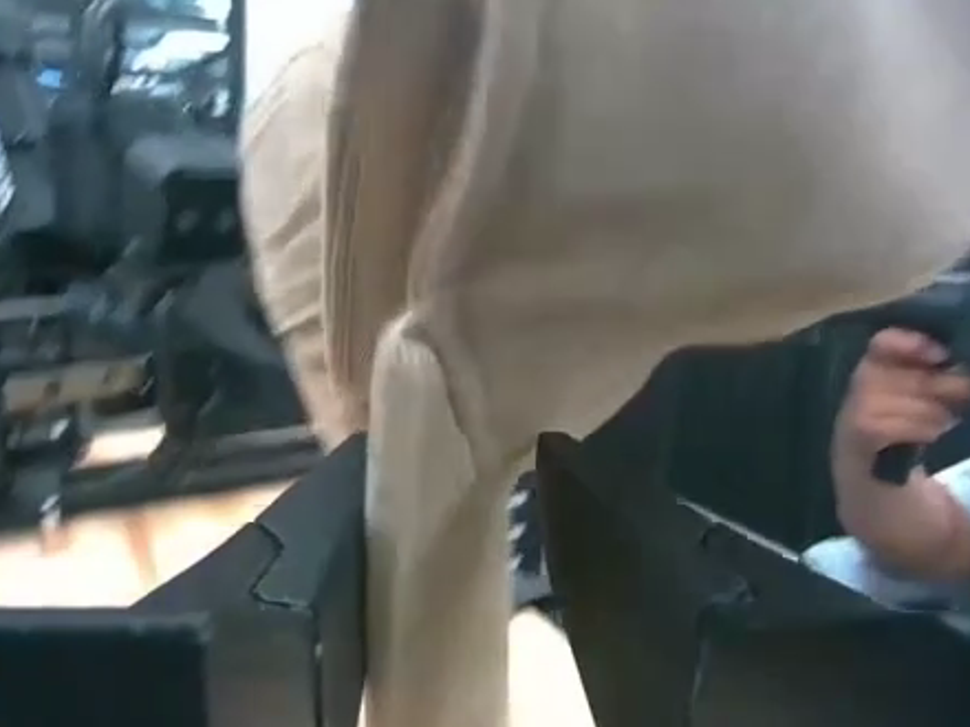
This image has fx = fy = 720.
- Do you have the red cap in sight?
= no
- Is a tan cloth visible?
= yes
